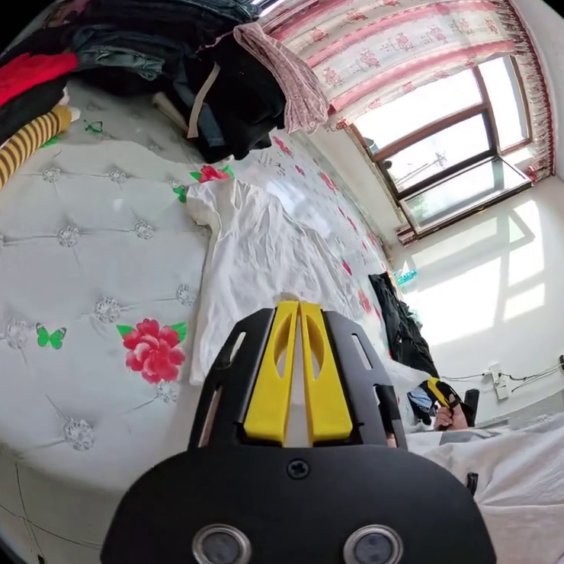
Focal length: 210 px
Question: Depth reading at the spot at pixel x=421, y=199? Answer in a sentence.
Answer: The spot at pixel x=421, y=199 has a depth from the camera of 203 centimetres.

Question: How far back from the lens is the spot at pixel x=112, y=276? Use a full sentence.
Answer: The distance between the camera and the spot at pixel x=112, y=276 comes out to 23 centimetres.

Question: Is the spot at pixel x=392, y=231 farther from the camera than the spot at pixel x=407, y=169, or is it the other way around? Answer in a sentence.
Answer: Checking the spot at pixel x=392, y=231 against the spot at pixel x=407, y=169, the farther from the camera turns out to be the spot at pixel x=392, y=231.

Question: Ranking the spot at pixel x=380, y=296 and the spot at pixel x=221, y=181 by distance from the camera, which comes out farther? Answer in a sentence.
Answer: Depth comparison of the spot at pixel x=380, y=296 and the spot at pixel x=221, y=181: the farther is the spot at pixel x=380, y=296.

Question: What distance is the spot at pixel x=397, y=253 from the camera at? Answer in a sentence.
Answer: The image puts the spot at pixel x=397, y=253 at a depth of 233 centimetres.

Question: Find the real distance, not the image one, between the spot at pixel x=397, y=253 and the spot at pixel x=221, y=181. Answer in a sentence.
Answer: The direct distance between the spot at pixel x=397, y=253 and the spot at pixel x=221, y=181 works out to 240 centimetres.

